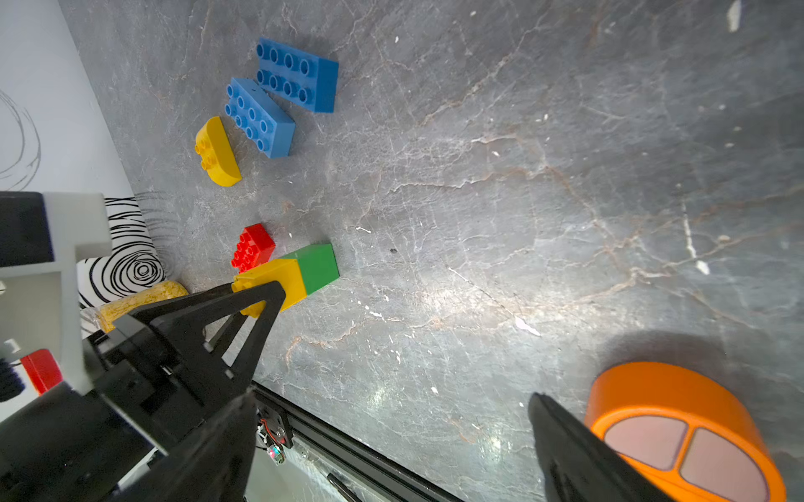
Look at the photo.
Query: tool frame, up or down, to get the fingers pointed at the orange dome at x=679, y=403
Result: down
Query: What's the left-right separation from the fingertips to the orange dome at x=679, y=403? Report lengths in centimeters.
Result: right 12.5 centimetres
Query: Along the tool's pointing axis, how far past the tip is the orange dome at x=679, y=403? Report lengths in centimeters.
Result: 2.1 centimetres
